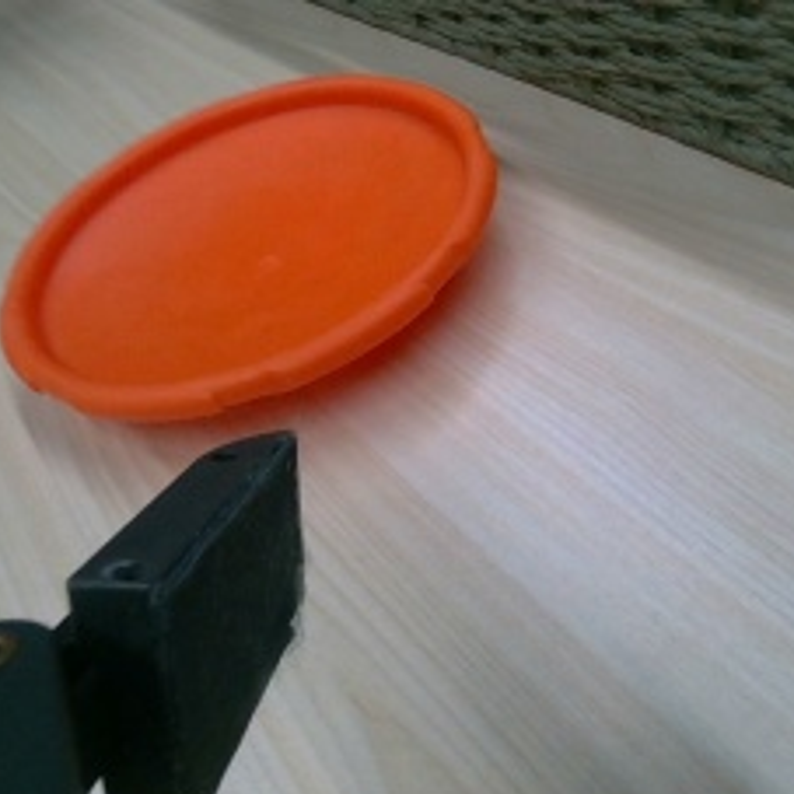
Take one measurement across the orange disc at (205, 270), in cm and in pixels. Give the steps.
Real size ≈ 14.5 cm
Edge pixels: (16, 366), (482, 132)
Apparent size = √((482 - 16)² + (366 - 132)²) = 521 px
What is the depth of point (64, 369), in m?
0.202
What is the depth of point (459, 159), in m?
0.231
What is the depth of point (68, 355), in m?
0.213
